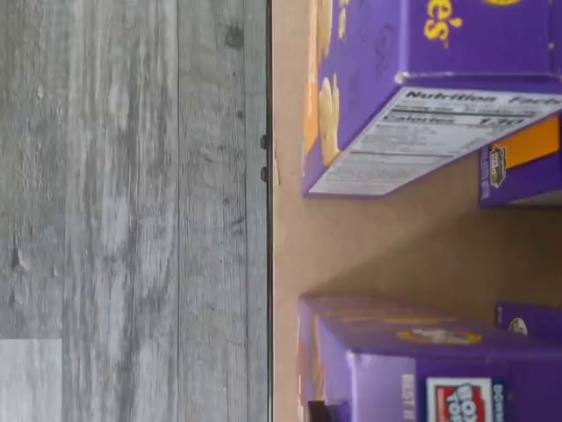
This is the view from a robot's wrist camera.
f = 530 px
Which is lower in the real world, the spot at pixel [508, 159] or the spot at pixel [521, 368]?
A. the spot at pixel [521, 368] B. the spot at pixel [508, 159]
B.
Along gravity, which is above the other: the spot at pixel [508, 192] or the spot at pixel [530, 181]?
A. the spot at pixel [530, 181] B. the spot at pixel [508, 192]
A.
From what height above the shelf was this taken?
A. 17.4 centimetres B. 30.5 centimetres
B.
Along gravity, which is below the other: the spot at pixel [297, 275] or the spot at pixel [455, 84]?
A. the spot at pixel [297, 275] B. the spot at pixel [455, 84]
A.
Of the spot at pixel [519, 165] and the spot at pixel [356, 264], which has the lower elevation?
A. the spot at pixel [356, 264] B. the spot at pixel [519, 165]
A.
